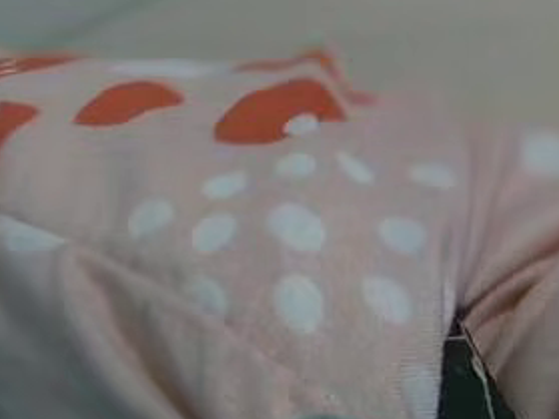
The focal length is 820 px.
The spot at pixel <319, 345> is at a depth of 7.8 cm.
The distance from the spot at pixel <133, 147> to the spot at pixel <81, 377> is 4.4 cm.
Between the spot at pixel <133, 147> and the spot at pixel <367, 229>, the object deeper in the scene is the spot at pixel <133, 147>.
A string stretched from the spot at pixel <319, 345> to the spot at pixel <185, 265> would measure 2.1 cm.
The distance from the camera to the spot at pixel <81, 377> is 9.3 cm.
